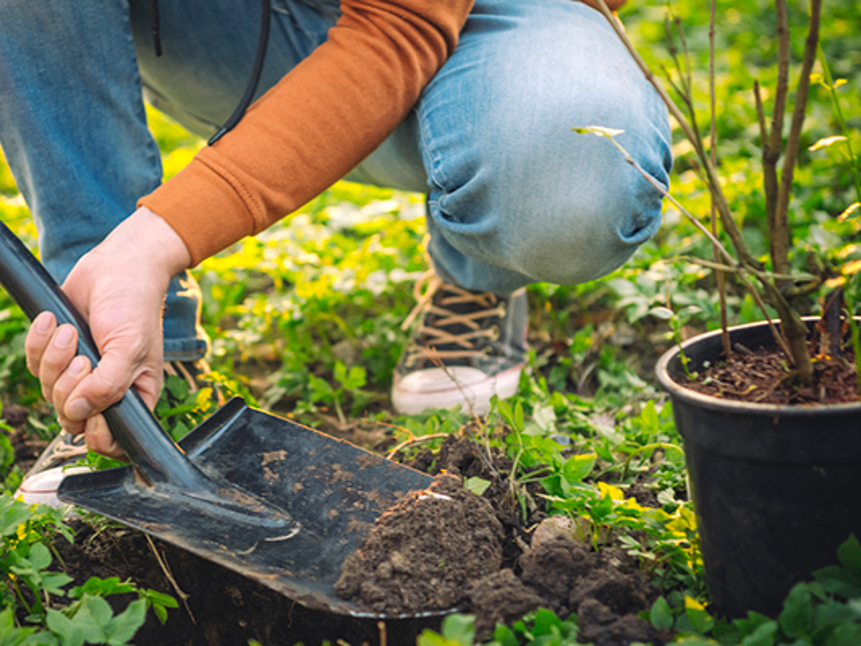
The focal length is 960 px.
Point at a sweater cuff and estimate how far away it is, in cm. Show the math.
Pixel: (203, 209)
Endpoints: (164, 183), (248, 235)
Apparent span = √((248 - 164)² + (235 - 183)²) = 99 px
Physical span ≈ 8.0 cm
Distance from the camera = focal length · physical span / apparent span = 960 · 8.0 / 99 = 77.6 cm
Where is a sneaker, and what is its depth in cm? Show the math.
Pixel: (76, 447)
Endpoints: (16, 497), (203, 360)
Apparent span = √((203 - 16)² + (497 - 360)²) = 232 px
Physical span ≈ 21.4 cm
Distance from the camera = focal length · physical span / apparent span = 960 · 21.4 / 232 = 88.6 cm
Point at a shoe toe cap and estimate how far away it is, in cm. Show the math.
Pixel: (46, 486)
Endpoints: (16, 497), (89, 468)
Apparent span = √((89 - 16)² + (497 - 468)²) = 79 px
Physical span ≈ 6.9 cm
Distance from the camera = focal length · physical span / apparent span = 960 · 6.9 / 79 = 83.8 cm
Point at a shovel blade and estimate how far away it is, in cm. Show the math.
Pixel: (275, 483)
Endpoints: (62, 483), (431, 483)
Apparent span = 431 - 62 = 369 px
Physical span ≈ 29.6 cm
Distance from the camera = focal length · physical span / apparent span = 960 · 29.6 / 369 = 77.0 cm
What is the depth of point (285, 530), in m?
0.754
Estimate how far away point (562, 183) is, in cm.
80.3
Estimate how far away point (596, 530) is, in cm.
70.9
